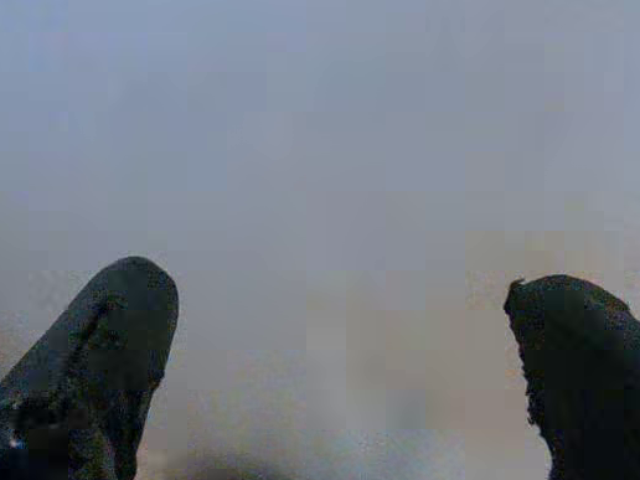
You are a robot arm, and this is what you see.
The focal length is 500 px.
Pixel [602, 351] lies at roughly 78 mm from the camera.
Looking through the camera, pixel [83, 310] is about 75 mm away.
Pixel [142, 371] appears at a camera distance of 78 mm.
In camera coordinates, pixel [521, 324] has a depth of 96 mm.
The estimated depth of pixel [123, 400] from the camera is 71 mm.
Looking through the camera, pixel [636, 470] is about 66 mm away.
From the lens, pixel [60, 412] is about 61 mm away.
